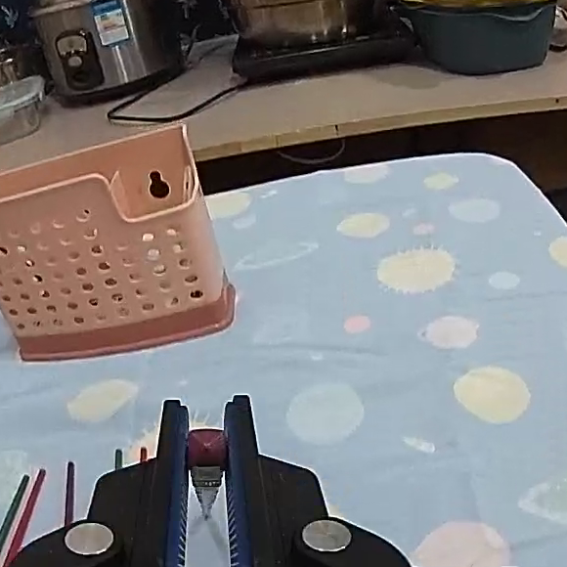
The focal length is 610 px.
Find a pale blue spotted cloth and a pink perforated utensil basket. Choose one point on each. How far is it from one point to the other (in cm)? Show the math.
Pale blue spotted cloth: at (424, 344), depth ≈ 38.1 cm
Pink perforated utensil basket: at (93, 246), depth ≈ 42.4 cm
Gap across the image ≈ 23.4 cm
Depth gap = 42.4 − 38.1 = 4.3 cm
Straight-line distance = √(gap across the image² + depth gap²) = √(23.4² + 4.3²) = 23.8 cm
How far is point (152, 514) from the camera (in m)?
0.09
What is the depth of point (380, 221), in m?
0.53
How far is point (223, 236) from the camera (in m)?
0.58
